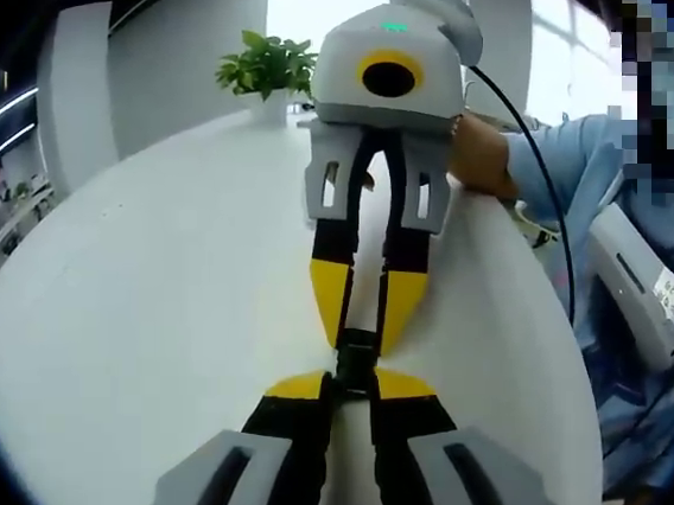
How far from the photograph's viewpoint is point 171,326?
0.15m

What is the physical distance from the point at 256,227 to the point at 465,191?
0.28m

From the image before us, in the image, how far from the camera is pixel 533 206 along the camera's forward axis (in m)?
0.26

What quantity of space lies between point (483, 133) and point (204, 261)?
0.35 m

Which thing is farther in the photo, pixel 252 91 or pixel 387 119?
pixel 252 91

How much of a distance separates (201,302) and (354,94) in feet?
0.56

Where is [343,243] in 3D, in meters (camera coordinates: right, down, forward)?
(0.003, -0.004, 0.128)

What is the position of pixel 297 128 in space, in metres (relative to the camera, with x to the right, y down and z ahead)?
(-0.118, -0.365, 0.671)

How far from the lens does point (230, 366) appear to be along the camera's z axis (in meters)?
0.13

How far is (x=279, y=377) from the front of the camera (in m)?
0.12

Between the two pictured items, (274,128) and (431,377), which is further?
(274,128)

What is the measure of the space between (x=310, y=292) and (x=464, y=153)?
0.25m

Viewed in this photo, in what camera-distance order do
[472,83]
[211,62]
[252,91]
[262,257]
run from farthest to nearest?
[472,83] > [211,62] > [252,91] > [262,257]

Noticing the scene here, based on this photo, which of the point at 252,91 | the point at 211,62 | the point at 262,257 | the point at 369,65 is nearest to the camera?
the point at 369,65

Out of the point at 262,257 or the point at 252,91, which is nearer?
the point at 262,257

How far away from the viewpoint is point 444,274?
0.620ft

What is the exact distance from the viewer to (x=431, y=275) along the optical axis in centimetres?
18.8

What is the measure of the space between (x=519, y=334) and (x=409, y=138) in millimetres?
152

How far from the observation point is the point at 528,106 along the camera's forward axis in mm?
1487

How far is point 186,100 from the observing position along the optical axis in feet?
2.93

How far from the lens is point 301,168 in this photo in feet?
1.24

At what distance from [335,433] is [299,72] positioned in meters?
0.87

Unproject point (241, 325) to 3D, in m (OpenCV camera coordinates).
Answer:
(-0.063, 0.048, 0.152)
